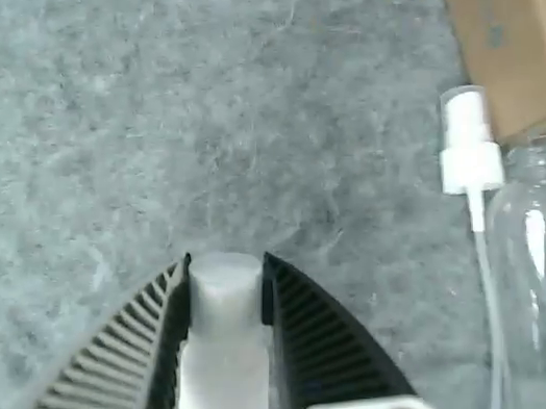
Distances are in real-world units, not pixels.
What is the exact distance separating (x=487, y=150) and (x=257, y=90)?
0.101 metres

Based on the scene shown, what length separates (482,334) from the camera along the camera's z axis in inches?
7.86

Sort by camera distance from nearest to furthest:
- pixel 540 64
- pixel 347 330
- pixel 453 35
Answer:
pixel 347 330
pixel 540 64
pixel 453 35

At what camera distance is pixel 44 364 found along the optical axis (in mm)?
188

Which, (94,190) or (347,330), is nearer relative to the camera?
(347,330)

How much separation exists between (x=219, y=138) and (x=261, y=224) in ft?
0.142

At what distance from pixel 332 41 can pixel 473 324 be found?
0.141 m

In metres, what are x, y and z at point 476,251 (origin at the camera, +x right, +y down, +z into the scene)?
(0.087, 0.020, 0.206)

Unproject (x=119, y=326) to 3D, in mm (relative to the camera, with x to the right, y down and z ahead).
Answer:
(-34, 27, 101)

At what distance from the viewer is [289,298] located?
11.6 centimetres

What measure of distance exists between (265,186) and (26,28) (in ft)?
0.443

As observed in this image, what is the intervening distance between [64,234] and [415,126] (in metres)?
0.162

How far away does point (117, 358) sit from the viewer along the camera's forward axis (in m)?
0.092

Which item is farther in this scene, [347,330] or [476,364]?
[476,364]

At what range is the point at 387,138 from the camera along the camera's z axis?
215mm

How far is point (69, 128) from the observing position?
210 millimetres

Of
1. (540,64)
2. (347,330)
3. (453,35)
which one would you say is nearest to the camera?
(347,330)

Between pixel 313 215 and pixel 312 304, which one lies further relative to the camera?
pixel 313 215

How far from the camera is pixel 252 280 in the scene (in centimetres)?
12.5

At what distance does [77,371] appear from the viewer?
3.46 inches

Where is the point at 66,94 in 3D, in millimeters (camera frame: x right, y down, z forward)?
(-94, -50, 213)

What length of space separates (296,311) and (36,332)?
0.134m

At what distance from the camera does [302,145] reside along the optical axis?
0.212 meters
